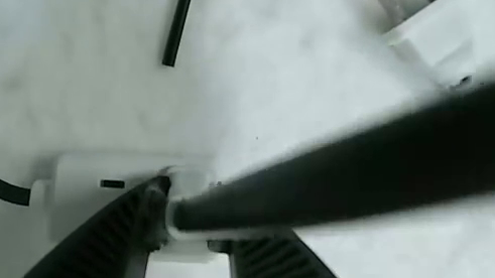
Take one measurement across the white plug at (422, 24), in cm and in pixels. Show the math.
True size ~ 2.0 cm
Opposite edges: (384, 36), (463, 12)
Apparent size = sqrt((463 - 384)**2 + (36 - 12)**2) = 83 px
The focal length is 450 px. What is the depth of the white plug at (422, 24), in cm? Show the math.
Distance from the camera = focal length * true size / apparent size = 450 * 2.0 / 83 = 10.8 cm
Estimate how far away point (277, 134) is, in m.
0.12
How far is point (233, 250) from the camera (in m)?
0.11
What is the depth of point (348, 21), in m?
0.12
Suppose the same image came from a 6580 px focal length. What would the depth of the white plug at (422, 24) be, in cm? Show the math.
Distance from the camera = focal length * true size / apparent size = 6580 * 2.0 / 83 = 158.6 cm
